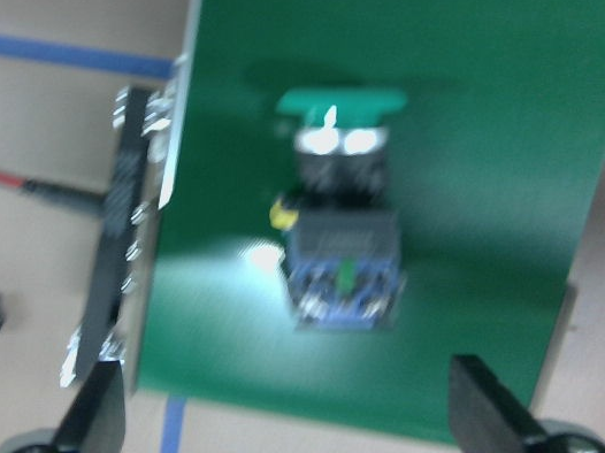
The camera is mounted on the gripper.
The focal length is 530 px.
how far ahead of the gripper tips is the green button @ [341, 235] along its axis
Give it in centimeters. approx. 2.1 cm
Is the green button @ [341, 235] to your left, gripper-wise? Write 1 for yes and 0 for no. 0
